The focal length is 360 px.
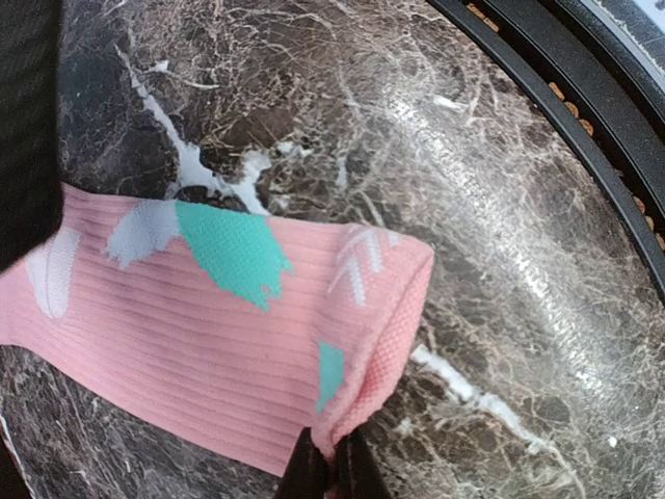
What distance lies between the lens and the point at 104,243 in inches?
4.93

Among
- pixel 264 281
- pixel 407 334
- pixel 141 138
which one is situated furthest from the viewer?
pixel 141 138

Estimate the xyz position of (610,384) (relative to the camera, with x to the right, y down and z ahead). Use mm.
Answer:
(96, 44, 87)

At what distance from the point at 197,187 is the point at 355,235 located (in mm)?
64

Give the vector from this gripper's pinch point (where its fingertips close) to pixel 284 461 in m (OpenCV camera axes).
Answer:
(-0.016, 0.017, 0.013)

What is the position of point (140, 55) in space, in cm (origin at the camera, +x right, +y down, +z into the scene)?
(-8.8, -9.4, 13.9)

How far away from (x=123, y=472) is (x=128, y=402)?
0.133 ft

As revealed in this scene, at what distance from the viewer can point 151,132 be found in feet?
0.432

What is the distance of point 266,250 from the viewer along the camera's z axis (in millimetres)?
109

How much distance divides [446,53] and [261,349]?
0.118 metres

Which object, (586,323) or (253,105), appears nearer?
(586,323)

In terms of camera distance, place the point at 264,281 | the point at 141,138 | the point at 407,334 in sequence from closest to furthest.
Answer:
the point at 407,334 → the point at 264,281 → the point at 141,138

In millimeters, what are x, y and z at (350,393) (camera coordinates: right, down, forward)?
(7, 35, 82)

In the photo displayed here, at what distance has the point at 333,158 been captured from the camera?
0.113 metres

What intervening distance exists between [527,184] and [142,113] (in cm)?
15.3

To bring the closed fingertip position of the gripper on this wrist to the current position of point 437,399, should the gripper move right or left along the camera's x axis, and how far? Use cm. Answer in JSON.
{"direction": "right", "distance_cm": 3.3}

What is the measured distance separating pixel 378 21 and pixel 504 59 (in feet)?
0.159

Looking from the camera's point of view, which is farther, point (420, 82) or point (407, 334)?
point (420, 82)

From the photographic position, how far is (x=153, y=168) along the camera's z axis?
0.129m

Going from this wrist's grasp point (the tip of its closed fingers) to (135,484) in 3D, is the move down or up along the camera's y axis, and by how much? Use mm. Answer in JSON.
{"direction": "down", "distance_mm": 51}

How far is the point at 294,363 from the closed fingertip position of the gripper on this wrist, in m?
0.026

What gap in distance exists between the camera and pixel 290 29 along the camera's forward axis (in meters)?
0.122

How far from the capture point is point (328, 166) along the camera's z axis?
113mm

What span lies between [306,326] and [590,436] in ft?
0.346

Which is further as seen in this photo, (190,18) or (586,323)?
(190,18)

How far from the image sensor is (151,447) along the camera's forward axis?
12.0 centimetres

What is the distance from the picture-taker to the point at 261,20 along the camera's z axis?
12.5 cm
